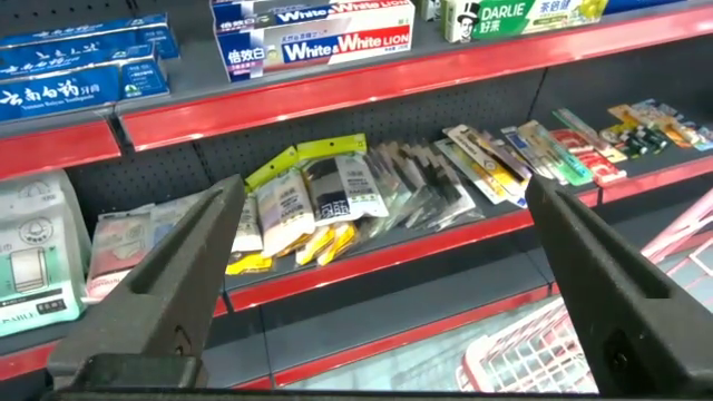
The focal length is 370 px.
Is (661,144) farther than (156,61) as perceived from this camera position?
Yes

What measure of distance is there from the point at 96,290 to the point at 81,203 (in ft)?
0.71

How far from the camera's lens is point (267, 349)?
1.01 m

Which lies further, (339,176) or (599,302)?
(339,176)

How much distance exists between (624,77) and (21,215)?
1471mm

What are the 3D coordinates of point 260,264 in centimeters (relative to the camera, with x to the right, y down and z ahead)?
(-18.5, 12.5, 74.1)

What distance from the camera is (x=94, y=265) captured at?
0.72 meters

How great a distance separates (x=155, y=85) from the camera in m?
0.41

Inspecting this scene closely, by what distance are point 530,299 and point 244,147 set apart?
910 mm

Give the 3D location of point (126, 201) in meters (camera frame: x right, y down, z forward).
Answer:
(-0.498, -0.002, 0.820)

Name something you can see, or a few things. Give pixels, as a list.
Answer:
- pink-and-white wire cart (557, 357)

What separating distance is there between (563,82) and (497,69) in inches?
25.15

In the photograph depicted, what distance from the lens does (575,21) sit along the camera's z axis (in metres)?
0.50

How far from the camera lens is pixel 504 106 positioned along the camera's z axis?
979mm

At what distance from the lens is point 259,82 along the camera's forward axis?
423 mm

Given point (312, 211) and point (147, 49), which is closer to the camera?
point (147, 49)

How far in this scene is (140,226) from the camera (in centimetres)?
76.9

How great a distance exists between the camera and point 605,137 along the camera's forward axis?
3.218 ft
